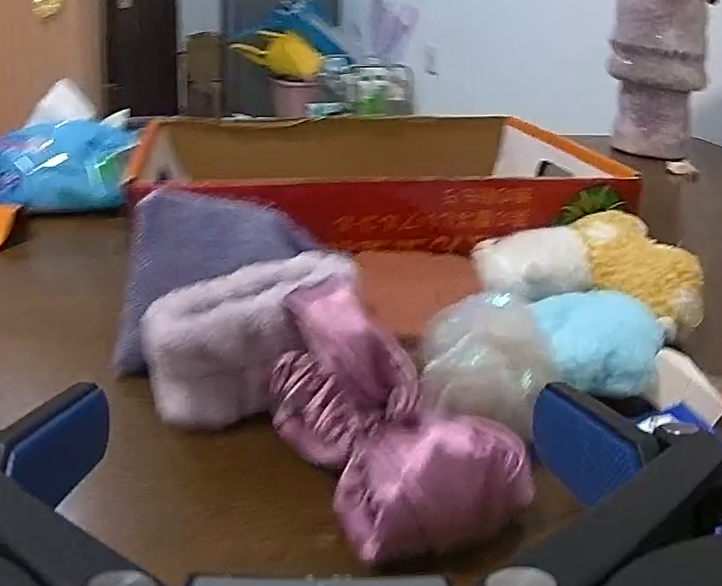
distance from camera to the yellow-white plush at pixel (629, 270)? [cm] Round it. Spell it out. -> thirty-five centimetres
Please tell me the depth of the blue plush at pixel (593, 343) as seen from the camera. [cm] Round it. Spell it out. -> twenty-nine centimetres
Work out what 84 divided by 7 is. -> 84 divided by 7 is 12.
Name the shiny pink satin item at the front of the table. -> A satin scrunchie or bow
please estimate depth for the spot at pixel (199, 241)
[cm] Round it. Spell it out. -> thirty centimetres
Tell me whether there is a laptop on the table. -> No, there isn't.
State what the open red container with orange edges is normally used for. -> It is normally used for holding or carrying things.
